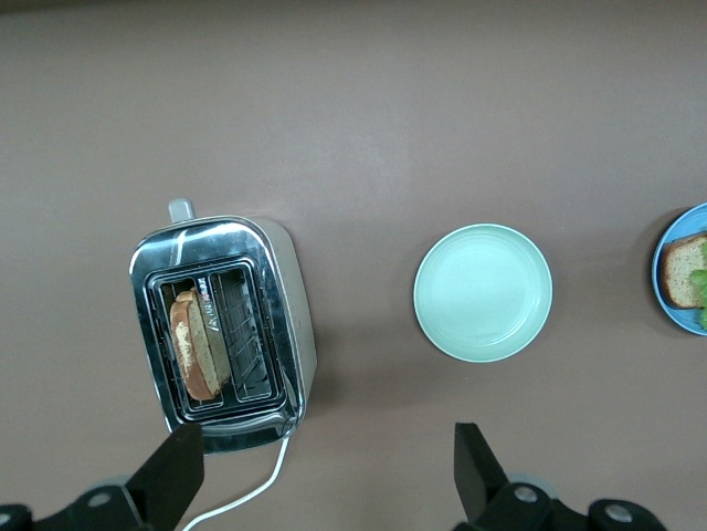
Operator: Please report the distance between the lens and the surface at <661, 257>. (Unit: millimeters)
Robot: About 612 millimeters.
Operator: Which one is farther, camera-wise: the surface at <393, 466> or the toaster at <281, 321>?
Robot: The surface at <393, 466>.
Operator: How far is the surface at <393, 466> away from the toaster at <281, 321> (millimeters)?
Robot: About 350 millimeters.
Operator: Depth to the surface at <135, 466>, please. (Unit: millimeters)
Robot: About 644 millimeters.
Operator: Give the depth of the surface at <245, 159> relative to the camera. (Unit: millimeters)
Robot: About 601 millimeters.
Operator: Which of the two, the surface at <404, 34> or the surface at <199, 449>, is further from the camera?
Robot: The surface at <404, 34>.
Operator: Can you estimate how far the surface at <245, 159> is from the surface at <601, 28> (millimeters)?
Robot: About 529 millimeters.
Operator: Guess how far the surface at <601, 28> is from the lens. (Unit: millimeters)
Robot: About 590 millimeters.
